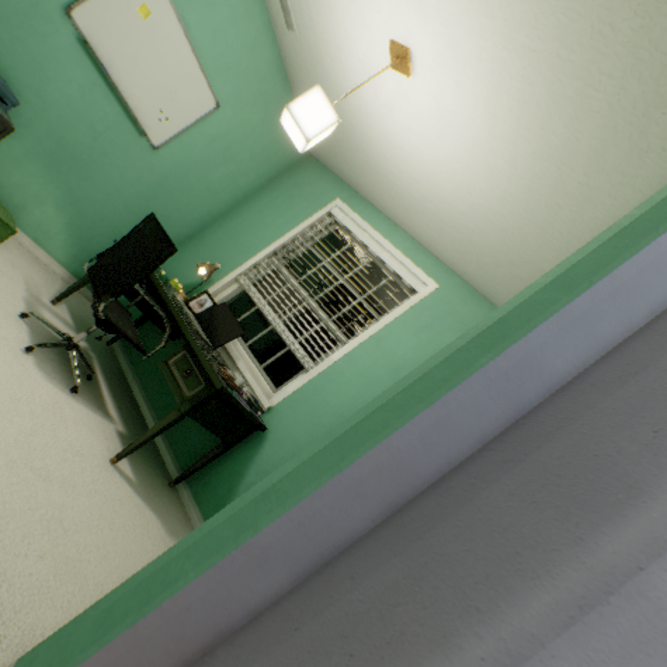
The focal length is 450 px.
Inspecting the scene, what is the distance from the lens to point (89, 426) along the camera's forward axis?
2396 mm

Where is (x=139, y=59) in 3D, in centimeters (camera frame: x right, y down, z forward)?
(-132, -184, 301)

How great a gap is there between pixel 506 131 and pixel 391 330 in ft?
4.87

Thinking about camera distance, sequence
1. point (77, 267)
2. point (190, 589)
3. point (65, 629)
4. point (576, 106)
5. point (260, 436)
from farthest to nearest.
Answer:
point (77, 267), point (260, 436), point (576, 106), point (65, 629), point (190, 589)

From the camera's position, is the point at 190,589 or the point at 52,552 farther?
the point at 52,552

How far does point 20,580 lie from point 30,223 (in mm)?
2846

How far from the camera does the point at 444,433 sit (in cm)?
79

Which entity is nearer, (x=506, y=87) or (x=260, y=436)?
(x=506, y=87)

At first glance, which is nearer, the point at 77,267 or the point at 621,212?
the point at 621,212

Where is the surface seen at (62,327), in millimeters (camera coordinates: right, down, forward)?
(-1892, -36, 2971)

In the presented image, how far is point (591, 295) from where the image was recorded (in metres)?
0.83

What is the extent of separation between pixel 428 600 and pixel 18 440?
1.85 m

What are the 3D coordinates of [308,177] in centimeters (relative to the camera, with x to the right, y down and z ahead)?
(-26, -144, 425)

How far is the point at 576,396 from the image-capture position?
79 cm

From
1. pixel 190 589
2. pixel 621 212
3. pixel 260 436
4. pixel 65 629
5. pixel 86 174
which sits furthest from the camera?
pixel 86 174

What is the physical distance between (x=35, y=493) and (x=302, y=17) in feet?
10.3

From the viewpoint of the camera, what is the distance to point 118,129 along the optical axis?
322cm

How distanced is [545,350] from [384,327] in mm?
2470

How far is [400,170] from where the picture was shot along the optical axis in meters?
3.14

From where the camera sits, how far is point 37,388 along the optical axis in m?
2.15

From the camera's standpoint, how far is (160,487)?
2741mm

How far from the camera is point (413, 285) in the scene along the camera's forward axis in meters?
3.42

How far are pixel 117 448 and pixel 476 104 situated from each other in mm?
2622
